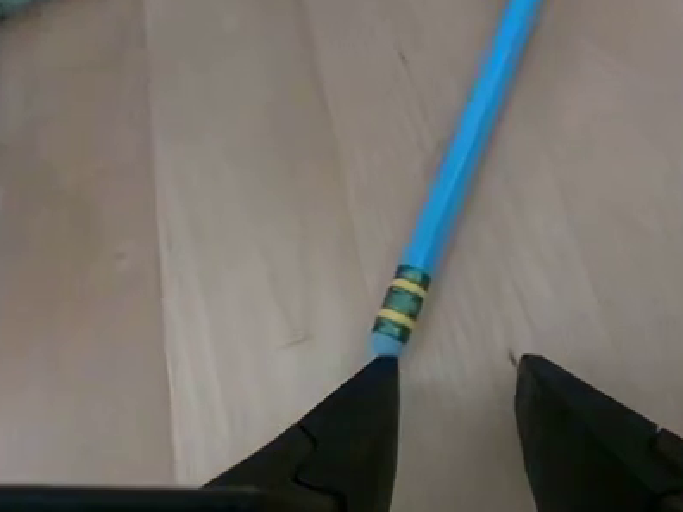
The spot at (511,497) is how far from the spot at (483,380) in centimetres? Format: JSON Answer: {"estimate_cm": 2.2}
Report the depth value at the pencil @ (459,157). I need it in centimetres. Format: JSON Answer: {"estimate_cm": 12.4}
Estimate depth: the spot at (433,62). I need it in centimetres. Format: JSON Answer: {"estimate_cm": 13.8}
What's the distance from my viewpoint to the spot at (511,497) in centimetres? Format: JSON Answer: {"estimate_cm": 9.9}
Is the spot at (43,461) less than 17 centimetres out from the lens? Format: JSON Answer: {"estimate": true}
